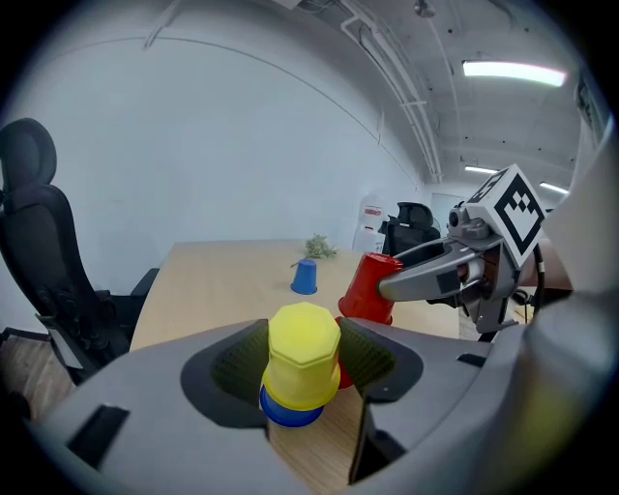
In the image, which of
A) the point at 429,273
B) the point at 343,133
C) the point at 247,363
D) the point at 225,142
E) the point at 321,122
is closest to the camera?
the point at 247,363

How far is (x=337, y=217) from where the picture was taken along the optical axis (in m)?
1.512

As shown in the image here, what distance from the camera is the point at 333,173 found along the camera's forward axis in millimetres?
1332

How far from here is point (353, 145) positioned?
142.5 cm

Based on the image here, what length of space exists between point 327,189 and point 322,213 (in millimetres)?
230

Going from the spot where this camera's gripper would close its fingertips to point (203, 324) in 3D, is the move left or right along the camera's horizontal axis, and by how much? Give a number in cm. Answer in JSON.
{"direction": "left", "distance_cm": 19.2}

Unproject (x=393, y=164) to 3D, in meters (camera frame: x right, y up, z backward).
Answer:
(1.520, 1.463, -2.158)

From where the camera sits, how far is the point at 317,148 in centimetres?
114.4

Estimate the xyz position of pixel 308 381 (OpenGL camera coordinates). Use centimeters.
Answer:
(0.1, -8.5, -7.2)

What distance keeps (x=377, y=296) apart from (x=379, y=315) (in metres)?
0.023

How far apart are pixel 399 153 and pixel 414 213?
232.6 cm

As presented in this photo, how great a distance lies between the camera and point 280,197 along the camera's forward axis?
1046 millimetres

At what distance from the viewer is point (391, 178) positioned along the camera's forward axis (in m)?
2.196

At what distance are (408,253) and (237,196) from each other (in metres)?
0.948

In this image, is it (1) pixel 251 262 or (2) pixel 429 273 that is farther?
(1) pixel 251 262

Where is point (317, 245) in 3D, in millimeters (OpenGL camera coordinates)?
(51, 11, -705)

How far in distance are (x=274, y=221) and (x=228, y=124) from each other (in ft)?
2.403

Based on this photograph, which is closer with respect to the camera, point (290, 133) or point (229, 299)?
point (229, 299)

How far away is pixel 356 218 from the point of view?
69.26 inches

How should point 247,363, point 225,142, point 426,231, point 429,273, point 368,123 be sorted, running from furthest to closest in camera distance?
point 368,123 → point 426,231 → point 225,142 → point 429,273 → point 247,363

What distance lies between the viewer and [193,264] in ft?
1.400

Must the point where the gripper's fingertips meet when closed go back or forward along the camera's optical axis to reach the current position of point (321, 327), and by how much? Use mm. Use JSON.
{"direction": "back", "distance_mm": 23}

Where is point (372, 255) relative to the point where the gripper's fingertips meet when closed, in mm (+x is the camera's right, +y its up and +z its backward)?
(65, 44, -43)

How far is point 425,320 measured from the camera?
0.940 ft

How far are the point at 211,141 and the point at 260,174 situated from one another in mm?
376

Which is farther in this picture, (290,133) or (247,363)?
(290,133)

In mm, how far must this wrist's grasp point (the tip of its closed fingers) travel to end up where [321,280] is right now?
349
